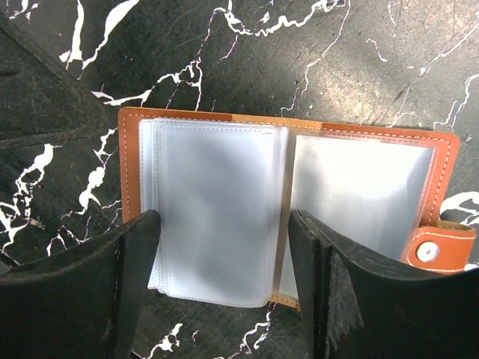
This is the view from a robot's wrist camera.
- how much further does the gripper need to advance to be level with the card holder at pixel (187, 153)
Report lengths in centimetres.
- Around 2.0 centimetres forward.
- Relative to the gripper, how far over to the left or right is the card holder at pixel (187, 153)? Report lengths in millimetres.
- 17 millimetres to the left, roughly.
